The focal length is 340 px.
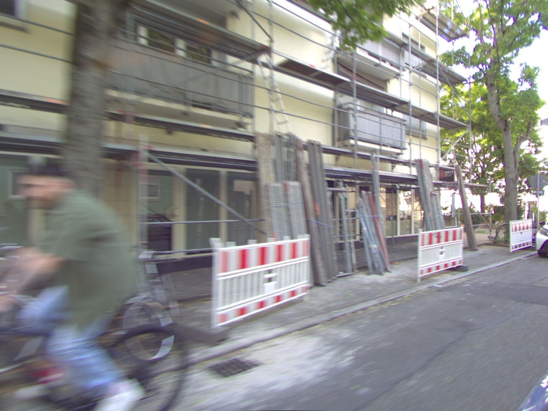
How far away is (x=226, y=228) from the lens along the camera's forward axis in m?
8.46

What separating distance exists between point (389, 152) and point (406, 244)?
3.34 metres

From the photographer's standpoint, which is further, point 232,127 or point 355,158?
point 355,158

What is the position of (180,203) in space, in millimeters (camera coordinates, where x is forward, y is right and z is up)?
(7781, -2113, 33)

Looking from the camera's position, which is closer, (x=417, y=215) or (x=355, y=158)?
(x=355, y=158)

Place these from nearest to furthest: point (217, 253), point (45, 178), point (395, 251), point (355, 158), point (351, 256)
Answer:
1. point (45, 178)
2. point (217, 253)
3. point (351, 256)
4. point (395, 251)
5. point (355, 158)

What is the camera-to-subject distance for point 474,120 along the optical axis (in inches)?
673

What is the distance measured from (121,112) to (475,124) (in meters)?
15.4

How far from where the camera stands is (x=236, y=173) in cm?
879

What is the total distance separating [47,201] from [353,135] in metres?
9.12

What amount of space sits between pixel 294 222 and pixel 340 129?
5.11m

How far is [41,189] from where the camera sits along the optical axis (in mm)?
2029

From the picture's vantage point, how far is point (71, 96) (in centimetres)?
387

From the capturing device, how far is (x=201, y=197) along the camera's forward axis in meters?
8.13

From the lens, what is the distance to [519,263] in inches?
364

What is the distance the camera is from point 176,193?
773 cm

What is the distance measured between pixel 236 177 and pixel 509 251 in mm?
9743

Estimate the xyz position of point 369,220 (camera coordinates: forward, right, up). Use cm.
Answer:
(862, 243, -37)

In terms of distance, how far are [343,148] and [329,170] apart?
3.35 feet

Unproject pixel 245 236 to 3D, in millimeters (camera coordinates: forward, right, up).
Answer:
(8862, -725, -780)

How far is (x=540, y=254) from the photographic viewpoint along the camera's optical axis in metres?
10.9

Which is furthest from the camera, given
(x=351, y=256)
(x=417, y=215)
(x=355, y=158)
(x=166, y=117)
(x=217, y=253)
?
(x=417, y=215)

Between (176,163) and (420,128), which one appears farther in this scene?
(420,128)
